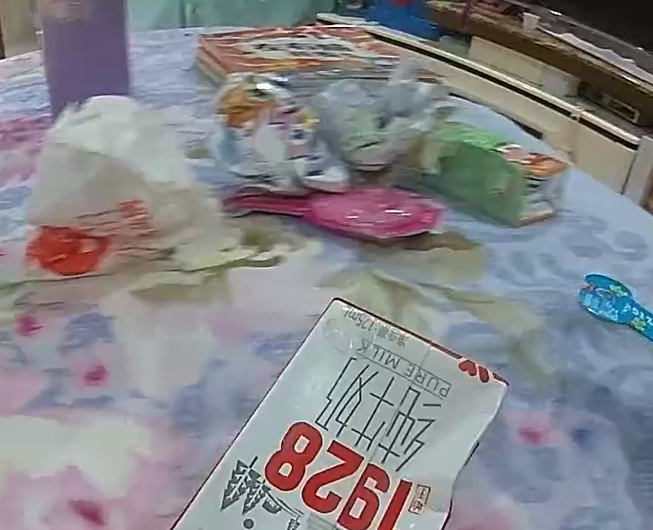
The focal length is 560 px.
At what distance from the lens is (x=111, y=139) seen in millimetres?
184

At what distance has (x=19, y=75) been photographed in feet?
1.687

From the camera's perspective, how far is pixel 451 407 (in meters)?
0.105

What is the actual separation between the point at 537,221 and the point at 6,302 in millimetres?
263

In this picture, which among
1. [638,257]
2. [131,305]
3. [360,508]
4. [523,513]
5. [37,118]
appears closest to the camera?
[360,508]

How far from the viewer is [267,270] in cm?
23.5

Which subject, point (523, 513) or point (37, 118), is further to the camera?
point (37, 118)

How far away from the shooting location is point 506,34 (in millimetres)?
1390

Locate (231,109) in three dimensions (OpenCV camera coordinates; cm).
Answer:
(-4.2, -7.4, 25.8)

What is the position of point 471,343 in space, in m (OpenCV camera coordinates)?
(0.055, 0.028, 0.210)

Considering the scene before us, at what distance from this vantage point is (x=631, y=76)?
1.229m

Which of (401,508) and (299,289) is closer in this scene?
(401,508)

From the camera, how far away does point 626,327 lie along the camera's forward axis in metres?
0.235

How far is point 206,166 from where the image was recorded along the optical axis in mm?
328

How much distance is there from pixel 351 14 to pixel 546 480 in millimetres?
1931

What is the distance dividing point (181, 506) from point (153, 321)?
8.5 cm

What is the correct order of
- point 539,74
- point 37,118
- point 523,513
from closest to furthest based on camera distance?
1. point 523,513
2. point 37,118
3. point 539,74

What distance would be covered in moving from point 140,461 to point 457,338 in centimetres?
12.2

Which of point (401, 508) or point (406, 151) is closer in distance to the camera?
point (401, 508)

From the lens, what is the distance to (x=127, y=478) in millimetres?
144

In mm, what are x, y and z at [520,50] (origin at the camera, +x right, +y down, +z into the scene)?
(503, -595, 1382)

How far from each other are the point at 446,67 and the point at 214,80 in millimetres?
1248

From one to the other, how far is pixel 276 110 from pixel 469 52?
145.3 centimetres
